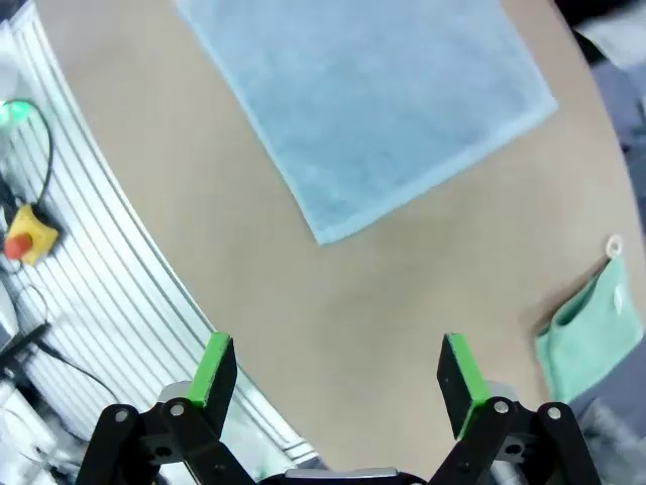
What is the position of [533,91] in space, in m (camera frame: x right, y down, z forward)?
(0.253, -0.192, 0.364)

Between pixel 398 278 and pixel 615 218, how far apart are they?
34.6 centimetres

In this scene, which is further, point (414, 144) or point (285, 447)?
point (285, 447)

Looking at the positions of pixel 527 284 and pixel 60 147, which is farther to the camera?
pixel 60 147

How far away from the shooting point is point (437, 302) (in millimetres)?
417

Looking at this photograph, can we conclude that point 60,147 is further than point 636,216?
Yes

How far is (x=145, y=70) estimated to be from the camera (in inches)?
13.35

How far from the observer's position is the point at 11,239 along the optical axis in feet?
1.33

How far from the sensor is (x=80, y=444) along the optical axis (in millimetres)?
601

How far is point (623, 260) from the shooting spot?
42.4 centimetres

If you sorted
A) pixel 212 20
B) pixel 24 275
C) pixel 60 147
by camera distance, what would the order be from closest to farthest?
pixel 212 20, pixel 60 147, pixel 24 275

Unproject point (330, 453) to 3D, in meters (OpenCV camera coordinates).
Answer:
(0.008, 0.287, 0.463)

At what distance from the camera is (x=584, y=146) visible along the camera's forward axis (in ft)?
1.26

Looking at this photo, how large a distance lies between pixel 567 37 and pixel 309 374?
55.8cm

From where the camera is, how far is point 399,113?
1.199ft

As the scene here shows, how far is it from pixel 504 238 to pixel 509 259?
2.7cm

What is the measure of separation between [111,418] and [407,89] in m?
0.38

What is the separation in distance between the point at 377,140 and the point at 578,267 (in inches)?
13.03

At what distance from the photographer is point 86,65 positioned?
33.0cm

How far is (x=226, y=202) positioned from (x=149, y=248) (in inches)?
8.89

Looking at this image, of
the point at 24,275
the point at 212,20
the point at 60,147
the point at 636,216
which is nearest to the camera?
the point at 212,20

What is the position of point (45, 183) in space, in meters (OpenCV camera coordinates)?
(-0.470, -0.112, 0.483)

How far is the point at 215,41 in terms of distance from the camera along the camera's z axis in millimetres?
338
